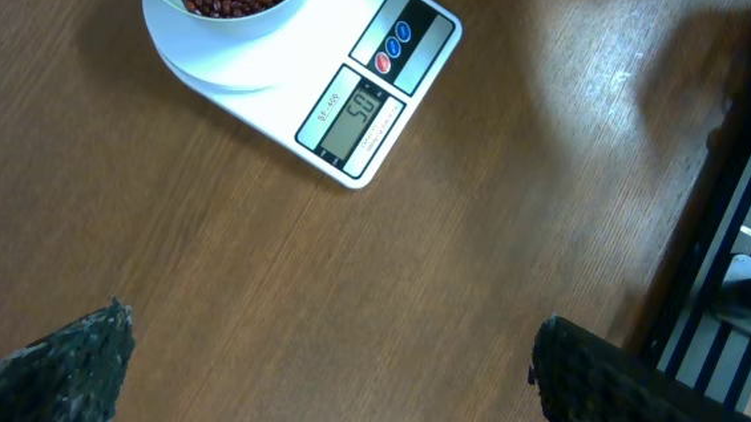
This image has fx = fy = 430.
the scale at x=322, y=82 less than 10 centimeters from the end effector fingertips
Yes or no?
No

Would the gripper still be short of the display after advancing 40 centimeters in the direction it points? Yes or no?
No

Tell me the sideways offset of the bowl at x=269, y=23 relative to the end effector. A rough figure will do.
My estimate is 4 centimeters left.

